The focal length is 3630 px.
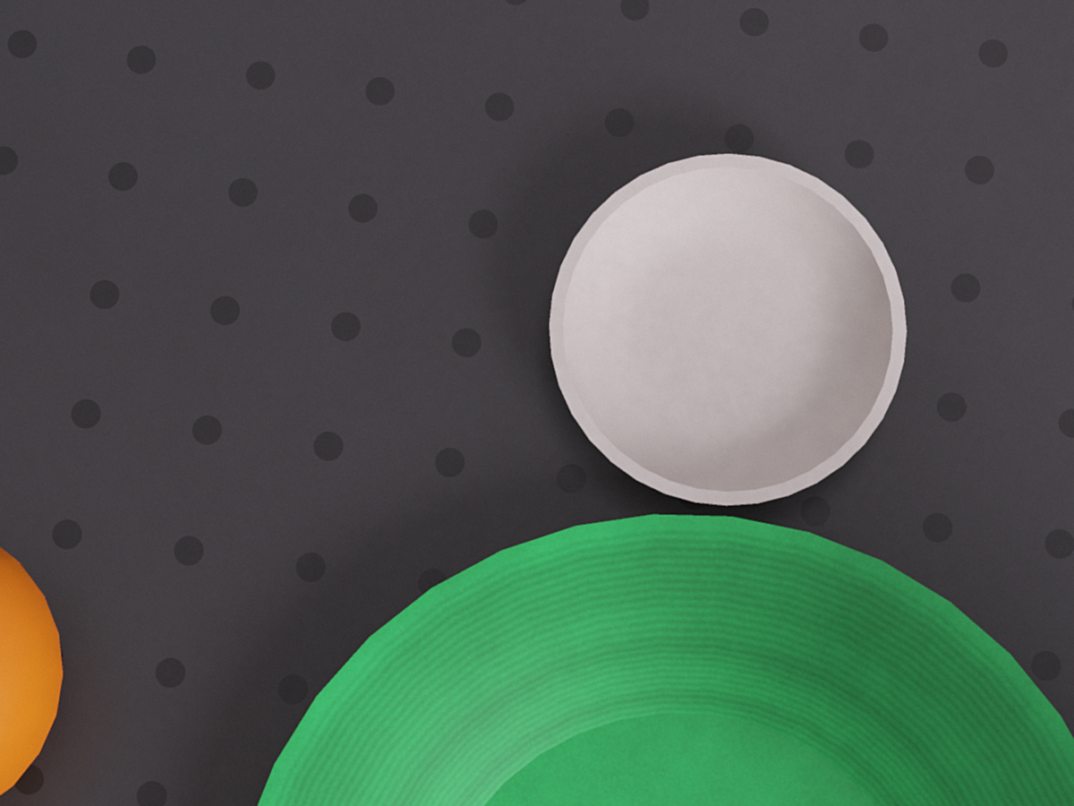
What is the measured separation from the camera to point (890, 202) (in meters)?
0.824

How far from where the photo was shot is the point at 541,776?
0.799 meters

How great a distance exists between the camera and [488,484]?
813mm

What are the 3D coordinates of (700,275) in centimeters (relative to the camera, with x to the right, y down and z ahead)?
(3.7, -2.9, 81.7)

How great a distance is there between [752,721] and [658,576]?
0.039 m

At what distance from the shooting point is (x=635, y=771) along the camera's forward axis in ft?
2.622

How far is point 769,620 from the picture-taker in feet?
2.612

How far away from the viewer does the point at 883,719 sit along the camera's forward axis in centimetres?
79.5

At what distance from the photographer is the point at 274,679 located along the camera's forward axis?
2.646ft

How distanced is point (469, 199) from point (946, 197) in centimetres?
10.8

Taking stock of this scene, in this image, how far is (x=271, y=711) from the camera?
80.5 cm

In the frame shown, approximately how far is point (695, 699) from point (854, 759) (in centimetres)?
3.7

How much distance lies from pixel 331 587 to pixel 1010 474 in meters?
0.154

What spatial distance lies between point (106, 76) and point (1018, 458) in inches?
8.83

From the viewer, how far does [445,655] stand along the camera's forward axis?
2.601ft

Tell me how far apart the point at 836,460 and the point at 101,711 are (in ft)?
0.564

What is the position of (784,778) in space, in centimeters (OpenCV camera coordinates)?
(5.4, 8.3, 79.9)

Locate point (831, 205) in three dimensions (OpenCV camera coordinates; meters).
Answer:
(0.065, -0.044, 0.807)
